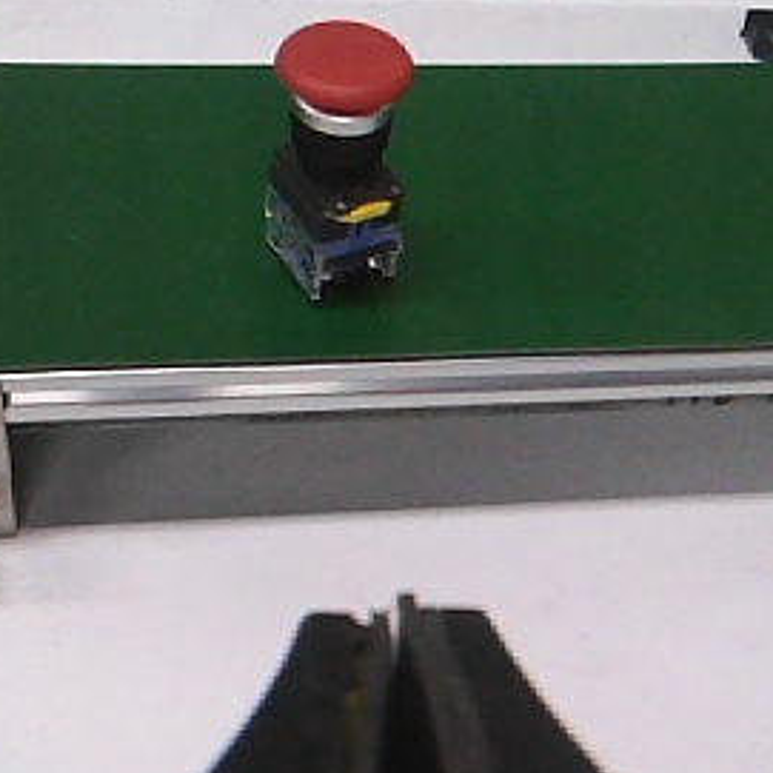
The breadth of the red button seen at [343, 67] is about 4 cm.
